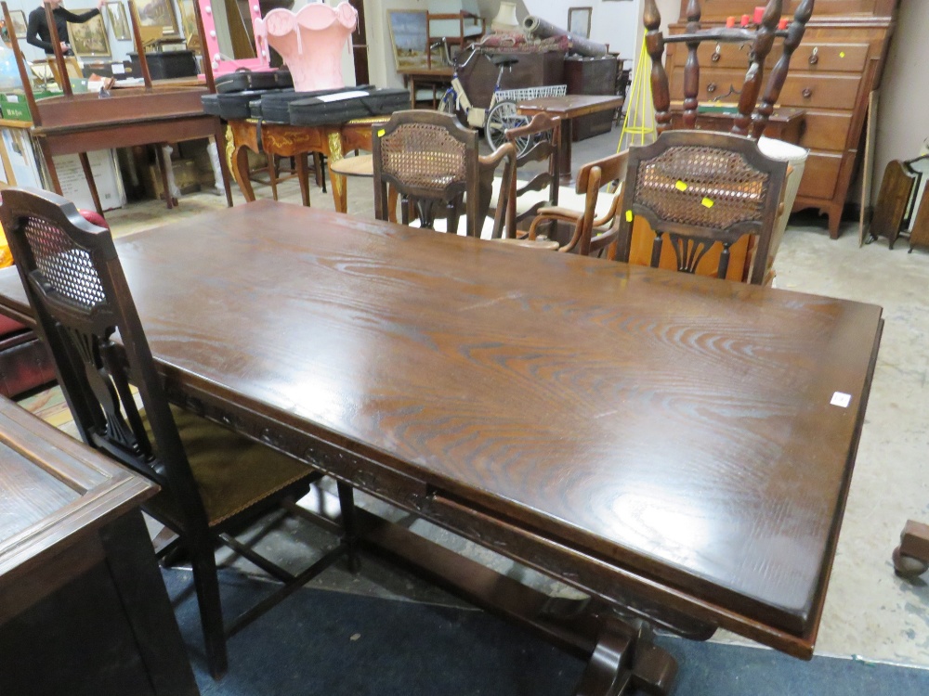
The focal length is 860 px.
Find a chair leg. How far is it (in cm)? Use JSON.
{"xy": [210, 608], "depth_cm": 246.6}
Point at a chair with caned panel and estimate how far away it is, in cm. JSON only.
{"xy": [700, 199], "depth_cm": 271.4}
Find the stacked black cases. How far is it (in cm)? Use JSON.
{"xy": [346, 106], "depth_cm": 442.1}
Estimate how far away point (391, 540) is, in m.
2.800
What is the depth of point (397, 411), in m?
2.089
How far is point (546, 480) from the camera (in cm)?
194.0
